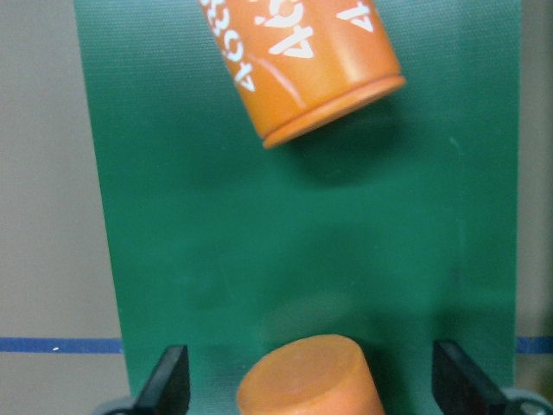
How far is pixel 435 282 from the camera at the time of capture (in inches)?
5.67

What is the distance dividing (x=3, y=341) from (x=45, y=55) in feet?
0.58

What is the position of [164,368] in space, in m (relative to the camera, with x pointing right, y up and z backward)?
(-0.036, -0.051, -0.127)

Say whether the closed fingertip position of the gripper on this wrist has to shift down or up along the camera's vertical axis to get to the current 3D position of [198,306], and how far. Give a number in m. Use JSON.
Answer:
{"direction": "up", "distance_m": 0.019}

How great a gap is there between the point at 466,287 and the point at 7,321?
25.9cm

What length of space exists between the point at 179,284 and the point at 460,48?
129mm

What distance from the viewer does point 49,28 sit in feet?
0.70

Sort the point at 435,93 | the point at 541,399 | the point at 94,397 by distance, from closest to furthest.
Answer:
the point at 435,93
the point at 541,399
the point at 94,397

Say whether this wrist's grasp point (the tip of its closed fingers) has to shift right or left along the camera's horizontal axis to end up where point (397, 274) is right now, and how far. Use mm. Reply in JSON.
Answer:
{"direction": "right", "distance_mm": 31}

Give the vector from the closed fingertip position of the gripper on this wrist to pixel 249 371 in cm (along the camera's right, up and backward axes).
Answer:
(-2.3, -0.7, 0.2)

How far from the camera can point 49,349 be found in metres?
0.25

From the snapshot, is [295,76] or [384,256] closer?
[295,76]

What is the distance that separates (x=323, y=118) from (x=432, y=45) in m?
0.05

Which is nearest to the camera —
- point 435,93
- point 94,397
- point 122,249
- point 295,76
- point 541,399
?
point 295,76

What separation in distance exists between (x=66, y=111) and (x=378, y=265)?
0.18 meters

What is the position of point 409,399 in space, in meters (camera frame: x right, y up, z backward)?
(0.050, -0.073, -0.153)

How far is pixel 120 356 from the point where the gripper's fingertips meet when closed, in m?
0.14

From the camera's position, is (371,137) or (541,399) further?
(541,399)

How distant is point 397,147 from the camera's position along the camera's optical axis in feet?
0.45

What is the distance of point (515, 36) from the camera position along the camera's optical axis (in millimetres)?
127

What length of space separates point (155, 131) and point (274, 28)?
6.0 cm

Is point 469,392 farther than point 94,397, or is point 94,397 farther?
point 94,397

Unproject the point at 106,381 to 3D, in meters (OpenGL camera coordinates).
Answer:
(-0.105, -0.107, -0.246)

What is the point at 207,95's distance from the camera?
14.2 centimetres

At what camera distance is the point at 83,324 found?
241 mm

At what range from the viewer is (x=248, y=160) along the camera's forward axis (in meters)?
0.14

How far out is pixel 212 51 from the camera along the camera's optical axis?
139 mm
